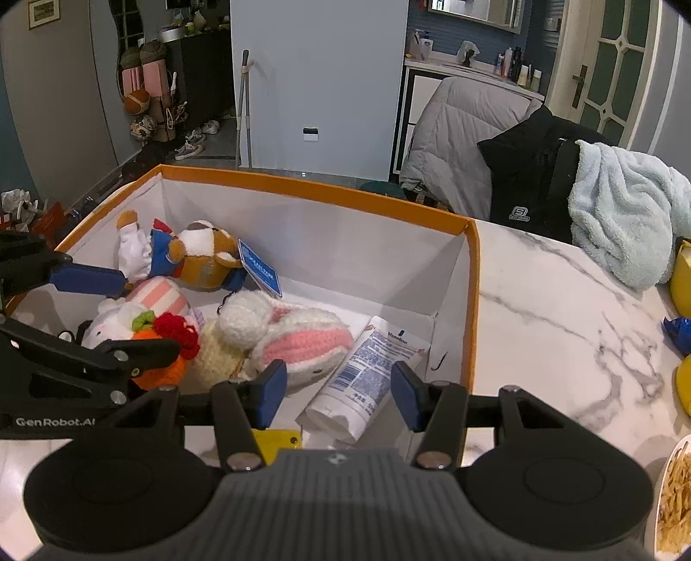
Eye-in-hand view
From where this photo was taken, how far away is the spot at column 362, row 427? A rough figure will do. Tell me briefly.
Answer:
Depth: 21 cm.
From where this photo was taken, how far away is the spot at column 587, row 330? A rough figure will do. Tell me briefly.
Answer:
Depth: 30 cm.
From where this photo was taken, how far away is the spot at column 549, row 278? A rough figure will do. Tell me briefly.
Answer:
Depth: 35 cm.
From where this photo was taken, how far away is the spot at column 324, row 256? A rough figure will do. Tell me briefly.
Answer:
Depth: 29 cm.
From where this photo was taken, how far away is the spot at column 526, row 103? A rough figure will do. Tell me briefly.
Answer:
Depth: 56 cm.
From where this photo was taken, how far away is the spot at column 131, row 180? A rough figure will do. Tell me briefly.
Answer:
Depth: 187 cm.
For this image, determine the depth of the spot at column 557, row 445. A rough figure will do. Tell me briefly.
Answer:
Maybe 5 cm.
